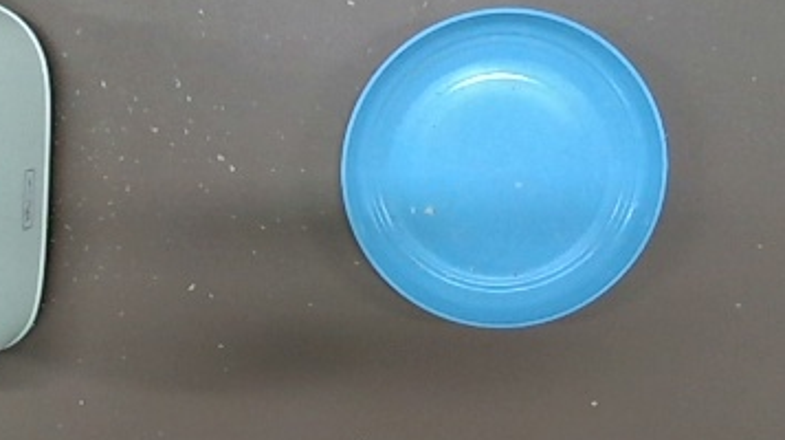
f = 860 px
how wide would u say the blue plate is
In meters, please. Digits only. 0.198
